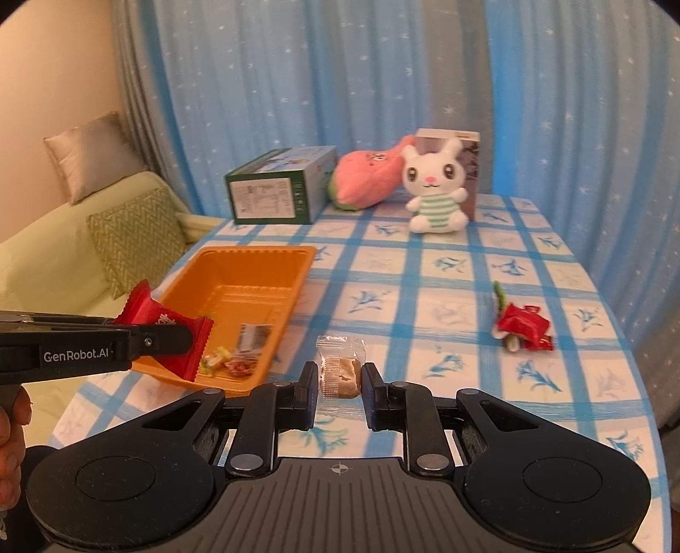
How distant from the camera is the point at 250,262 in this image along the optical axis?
513 millimetres

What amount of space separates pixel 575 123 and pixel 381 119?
558 mm

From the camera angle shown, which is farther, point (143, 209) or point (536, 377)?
point (143, 209)

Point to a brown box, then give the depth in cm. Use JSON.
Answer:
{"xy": [468, 170], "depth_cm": 58.3}

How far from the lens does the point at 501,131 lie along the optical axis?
69.5 cm

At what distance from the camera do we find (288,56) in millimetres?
779

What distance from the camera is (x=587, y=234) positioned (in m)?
0.681

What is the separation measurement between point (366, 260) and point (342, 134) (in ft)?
1.896

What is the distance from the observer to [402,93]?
2.534 ft

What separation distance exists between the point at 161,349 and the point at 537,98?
36.07 inches

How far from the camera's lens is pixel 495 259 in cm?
52.1

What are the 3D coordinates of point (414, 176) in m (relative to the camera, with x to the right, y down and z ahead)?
(0.146, -0.229, 0.576)

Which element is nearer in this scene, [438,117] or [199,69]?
[438,117]

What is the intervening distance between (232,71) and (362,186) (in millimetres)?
788

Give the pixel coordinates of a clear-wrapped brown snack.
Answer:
(340, 368)

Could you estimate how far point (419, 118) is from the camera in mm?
797

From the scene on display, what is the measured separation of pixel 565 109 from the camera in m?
0.535

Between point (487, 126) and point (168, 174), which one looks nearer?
point (487, 126)

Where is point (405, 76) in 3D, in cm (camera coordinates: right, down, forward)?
(19.0, -61.8, 73.6)
